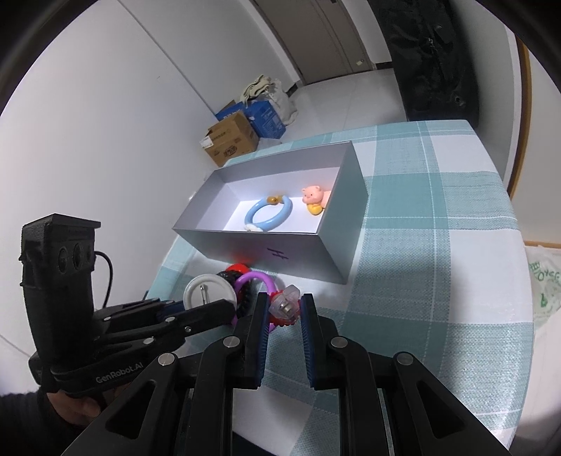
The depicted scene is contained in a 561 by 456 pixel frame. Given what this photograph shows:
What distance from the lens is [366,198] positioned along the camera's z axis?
0.633ft

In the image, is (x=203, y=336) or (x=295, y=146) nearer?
(x=203, y=336)

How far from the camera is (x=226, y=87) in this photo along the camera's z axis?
1252mm

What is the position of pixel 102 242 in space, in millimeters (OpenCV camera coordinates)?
(-848, -4, 736)

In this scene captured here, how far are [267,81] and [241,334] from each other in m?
1.557

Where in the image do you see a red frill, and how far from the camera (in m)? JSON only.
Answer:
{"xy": [285, 306], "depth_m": 0.125}

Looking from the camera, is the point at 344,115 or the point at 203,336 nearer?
the point at 203,336

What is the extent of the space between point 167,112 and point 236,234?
123.6cm

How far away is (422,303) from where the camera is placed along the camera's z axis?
0.121 metres

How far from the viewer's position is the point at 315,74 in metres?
1.892

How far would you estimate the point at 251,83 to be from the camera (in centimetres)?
119.5

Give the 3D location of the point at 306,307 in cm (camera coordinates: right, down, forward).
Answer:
(1.1, 3.2, 10.4)

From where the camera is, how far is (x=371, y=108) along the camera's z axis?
3.693ft

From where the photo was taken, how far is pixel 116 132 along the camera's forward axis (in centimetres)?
70.5

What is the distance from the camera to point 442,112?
0.269 meters

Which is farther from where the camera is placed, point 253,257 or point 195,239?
point 195,239

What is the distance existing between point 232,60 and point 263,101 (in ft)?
2.012

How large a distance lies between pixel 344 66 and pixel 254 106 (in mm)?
1417
